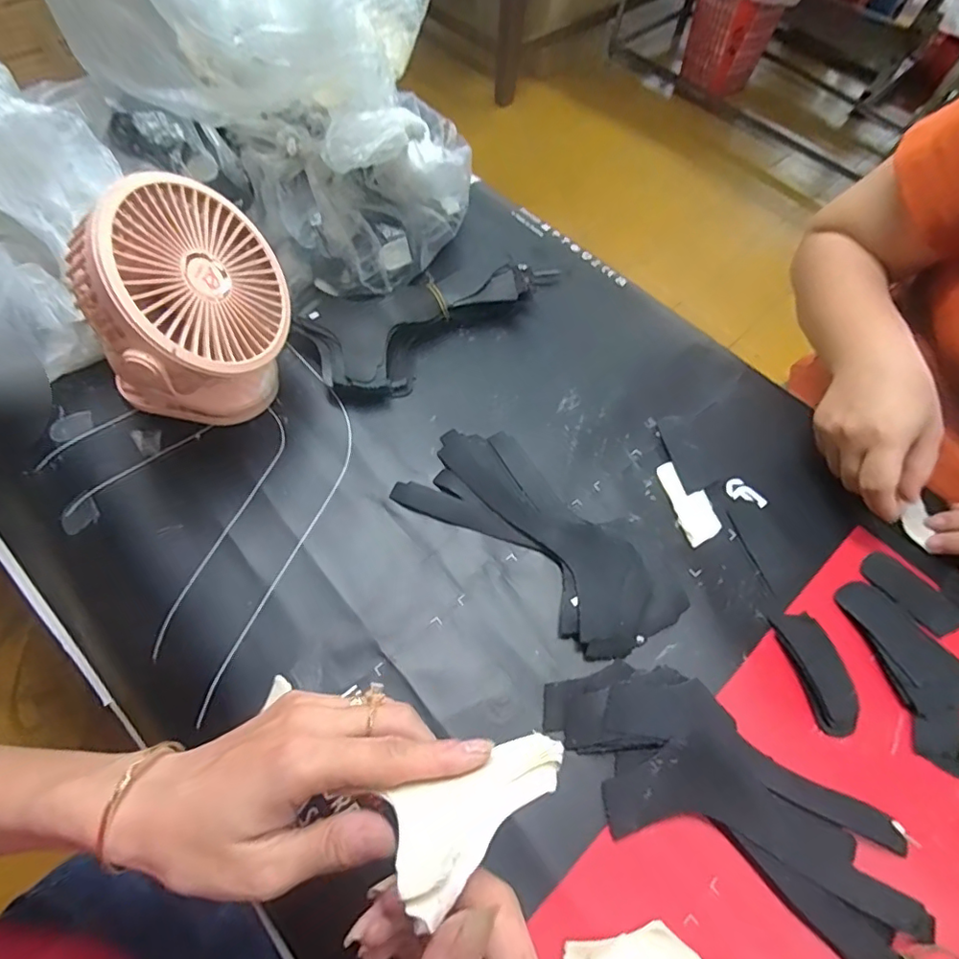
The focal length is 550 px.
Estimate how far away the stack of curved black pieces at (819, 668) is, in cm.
36.8
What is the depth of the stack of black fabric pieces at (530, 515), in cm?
40.5
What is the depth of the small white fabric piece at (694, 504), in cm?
43.2
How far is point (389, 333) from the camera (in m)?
0.483
